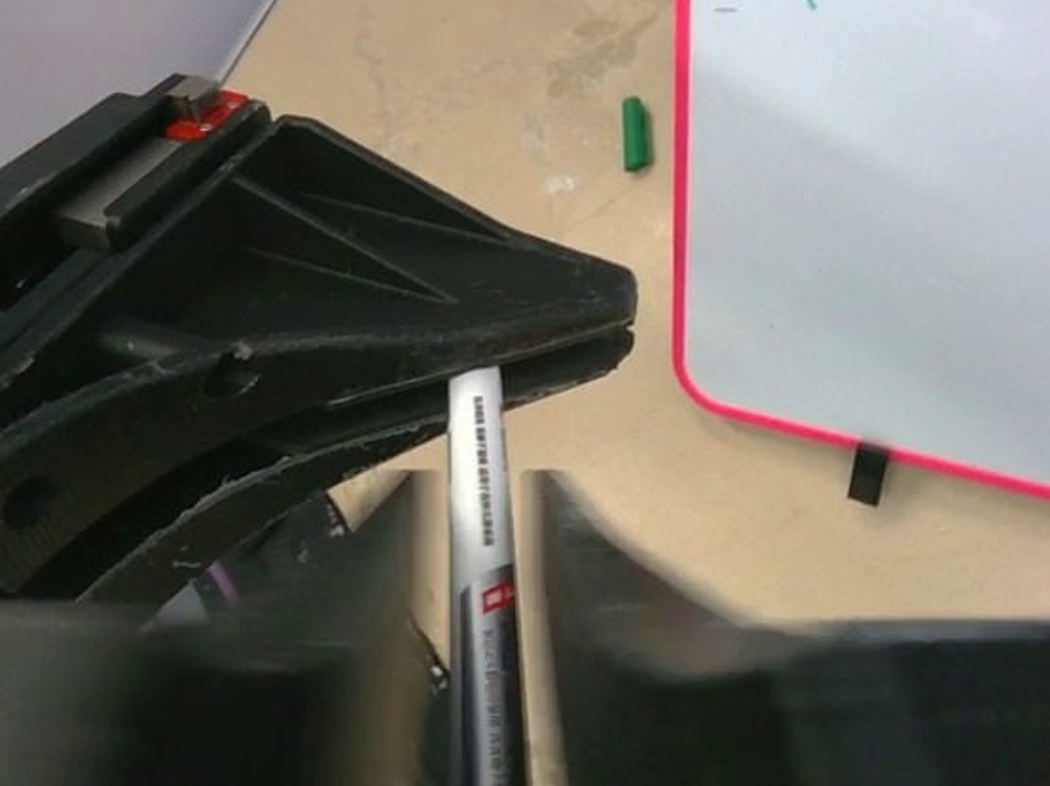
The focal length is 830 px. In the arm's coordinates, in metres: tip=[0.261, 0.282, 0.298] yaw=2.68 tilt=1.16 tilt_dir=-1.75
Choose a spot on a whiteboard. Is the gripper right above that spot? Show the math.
Whiteboard: at (975, 69)
Going straight down, the gripper lands at: (806, 536)
Gap right in the image: about 0.093 m
Gap up in the image: about 0.146 m
Image right, in the arm's axes = (cos(yaw), sin(yaw)) = (cos(2.68), sin(2.68)) = (-0.895, 0.445)
Image up, in the arm's axes = (-sin(yaw), cos(yaw)) = (-0.445, -0.895)
Move = gap right * image right + gap up * image up = 0.093 * (-0.895, 0.445) + 0.146 * (-0.445, -0.895) = (-0.148, -0.089) m
Target = tip + move = (0.261, 0.282) + (-0.148, -0.089) = (0.113, 0.193) m
Distance to move = sqrt((-0.148)^2 + (-0.089)^2) = 0.173 m
Lined up (within 0.02 m)? 0.173 >= 0.02, so no
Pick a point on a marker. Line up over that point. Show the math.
Marker: at (484, 620)
Going straight down, the gripper lands at: (806, 536)
Gap right in the image: about 0.020 m, ignoring height (the point only appears left of the landing spot because of the viewpoint)
Gap up in the image: about -0.020 m
Image right, in the arm's axes = (cos(yaw), sin(yaw)) = (cos(2.68), sin(2.68)) = (-0.895, 0.445)
Image up, in the arm's axes = (-sin(yaw), cos(yaw)) = (-0.445, -0.895)
Move = gap right * image right + gap up * image up = 0.020 * (-0.895, 0.445) + (-0.020) * (-0.445, -0.895) = (-0.009, 0.027) m
Target = tip + move = (0.261, 0.282) + (-0.009, 0.027) = (0.252, 0.309) m
Distance to move = sqrt((-0.009)^2 + 0.027^2) = 0.028 m
Already lined up (within 0.02 m)? 0.028 >= 0.02, so no
